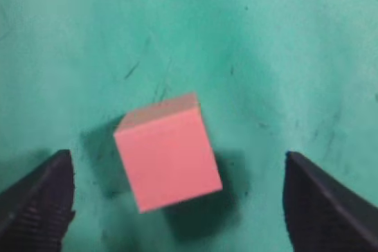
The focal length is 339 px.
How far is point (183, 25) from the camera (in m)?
0.138
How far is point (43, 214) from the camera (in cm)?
7.6
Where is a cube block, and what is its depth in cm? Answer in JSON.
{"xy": [169, 154], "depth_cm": 11.3}
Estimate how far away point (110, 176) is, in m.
0.108
